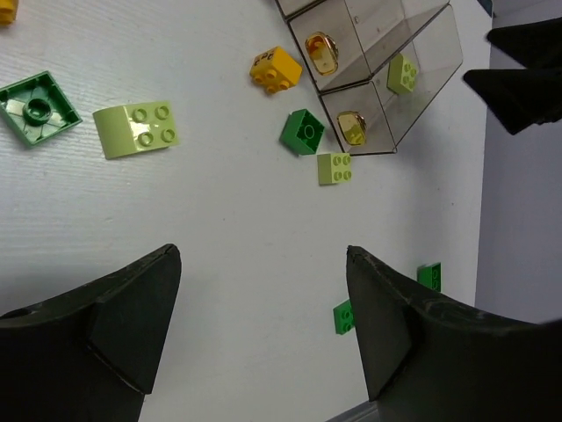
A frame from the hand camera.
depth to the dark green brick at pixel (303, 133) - 33.0 centimeters
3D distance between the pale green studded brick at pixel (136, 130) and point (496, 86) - 33.9 centimeters
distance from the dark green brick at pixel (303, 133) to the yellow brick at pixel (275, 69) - 6.5 centimeters
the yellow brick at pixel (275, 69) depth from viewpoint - 29.2 centimeters
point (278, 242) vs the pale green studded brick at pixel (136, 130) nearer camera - the pale green studded brick at pixel (136, 130)
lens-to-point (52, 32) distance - 21.4 centimeters
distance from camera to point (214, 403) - 30.4 centimeters
